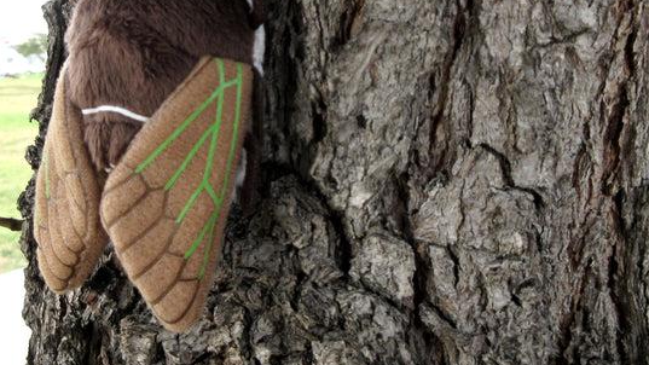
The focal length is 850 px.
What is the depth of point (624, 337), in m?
0.336
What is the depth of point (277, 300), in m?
0.354
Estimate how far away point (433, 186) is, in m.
0.333
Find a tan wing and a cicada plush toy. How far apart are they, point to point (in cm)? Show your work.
Tan wing: pixel (180, 190), depth ≈ 31.5 cm
Cicada plush toy: pixel (154, 119), depth ≈ 32.1 cm
Difference across the image ≈ 2.8 cm
Depth difference = 32.1 − 31.5 = 0.6 cm
Straight-line distance = √(difference across the image² + depth difference²) = √(2.8² + 0.6²) = 2.9 cm
